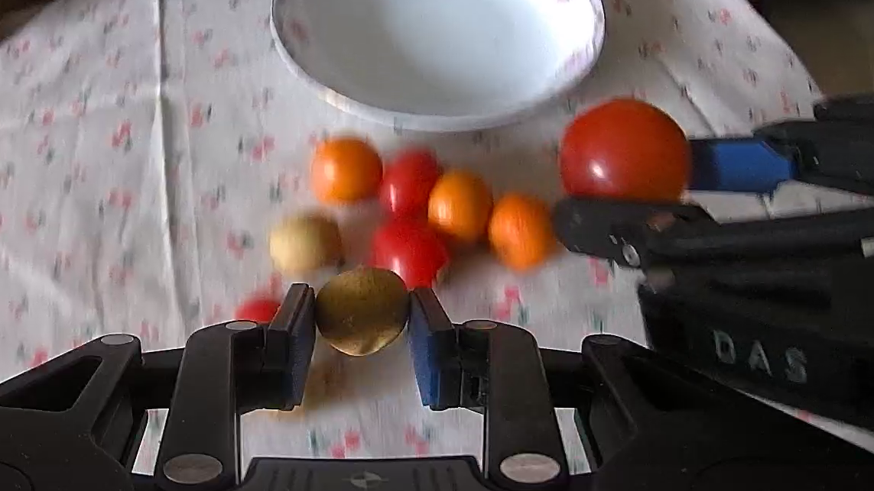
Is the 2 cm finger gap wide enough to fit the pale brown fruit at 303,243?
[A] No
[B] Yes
[A] No
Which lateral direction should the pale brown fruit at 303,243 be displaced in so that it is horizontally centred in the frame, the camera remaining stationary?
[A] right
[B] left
[A] right
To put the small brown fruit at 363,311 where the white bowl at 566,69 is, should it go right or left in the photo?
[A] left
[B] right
[B] right
